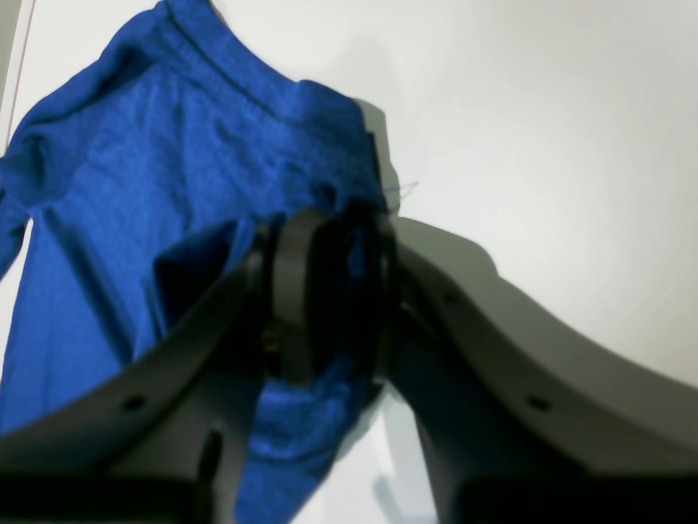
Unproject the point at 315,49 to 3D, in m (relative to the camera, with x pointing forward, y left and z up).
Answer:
(0.156, 0.013, 0.083)

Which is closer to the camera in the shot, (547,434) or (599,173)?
(547,434)

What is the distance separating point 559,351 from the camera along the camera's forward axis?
10.3cm

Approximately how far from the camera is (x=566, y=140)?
102 millimetres

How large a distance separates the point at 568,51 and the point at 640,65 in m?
0.017

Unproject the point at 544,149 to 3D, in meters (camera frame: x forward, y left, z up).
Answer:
(0.106, -0.053, 0.030)

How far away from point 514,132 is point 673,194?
41mm

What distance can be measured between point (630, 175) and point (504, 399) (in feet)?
0.230

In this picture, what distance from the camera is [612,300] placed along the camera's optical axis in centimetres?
9.6

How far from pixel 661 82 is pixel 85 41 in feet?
1.153

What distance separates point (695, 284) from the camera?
8.5cm

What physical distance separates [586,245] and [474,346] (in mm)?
53

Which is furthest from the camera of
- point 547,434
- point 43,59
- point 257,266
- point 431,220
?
point 43,59

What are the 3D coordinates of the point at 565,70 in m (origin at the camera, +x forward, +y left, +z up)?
(0.103, -0.057, 0.050)

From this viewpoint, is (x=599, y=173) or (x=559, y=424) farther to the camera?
(x=599, y=173)

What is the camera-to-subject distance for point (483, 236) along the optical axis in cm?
11.6

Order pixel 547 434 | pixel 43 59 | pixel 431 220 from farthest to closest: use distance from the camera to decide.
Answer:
pixel 43 59
pixel 431 220
pixel 547 434

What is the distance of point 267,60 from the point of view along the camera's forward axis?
0.166 metres

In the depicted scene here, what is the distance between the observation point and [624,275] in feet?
0.309

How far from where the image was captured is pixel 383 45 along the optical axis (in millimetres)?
138

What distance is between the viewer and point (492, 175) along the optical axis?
115mm

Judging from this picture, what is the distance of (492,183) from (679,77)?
4.7 centimetres
